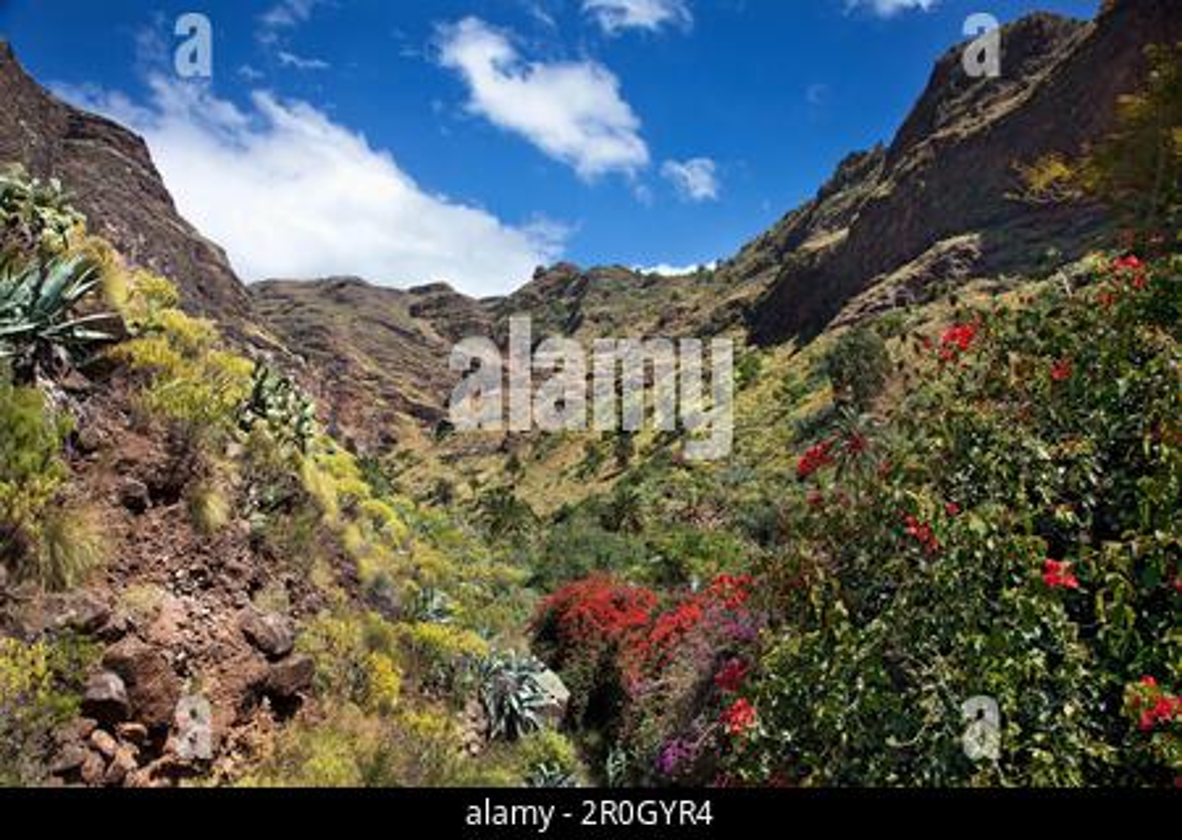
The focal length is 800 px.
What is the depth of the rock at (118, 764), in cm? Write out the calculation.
Endpoints: (128, 748), (108, 785)
Actual span ≈ 26.1 cm
Span in pixels = √((128 - 108)² + (785 - 748)²) = 42 px
Depth = focal length · actual span / span in pixels = 800 · 26.1 / 42 = 497.1 cm
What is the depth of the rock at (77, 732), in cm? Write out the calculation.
Endpoints: (56, 741), (95, 722)
Actual span ≈ 25.7 cm
Span in pixels = √((95 - 56)² + (741 - 722)²) = 43 px
Depth = focal length · actual span / span in pixels = 800 · 25.7 / 43 = 478.1 cm
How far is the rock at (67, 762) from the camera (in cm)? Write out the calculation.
Endpoints: (52, 759), (85, 759)
Actual span ≈ 19.2 cm
Span in pixels = 85 - 52 = 33 px
Depth = focal length · actual span / span in pixels = 800 · 19.2 / 33 = 465.5 cm
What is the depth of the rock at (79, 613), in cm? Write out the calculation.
Endpoints: (55, 618), (110, 618)
Actual span ≈ 35.6 cm
Span in pixels = 110 - 55 = 55 px
Depth = focal length · actual span / span in pixels = 800 · 35.6 / 55 = 517.8 cm
